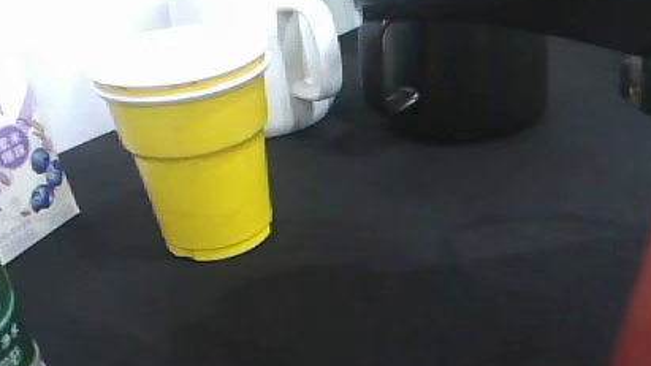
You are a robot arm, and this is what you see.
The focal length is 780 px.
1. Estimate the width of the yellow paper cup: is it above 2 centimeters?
Yep
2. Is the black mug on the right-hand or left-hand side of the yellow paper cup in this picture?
right
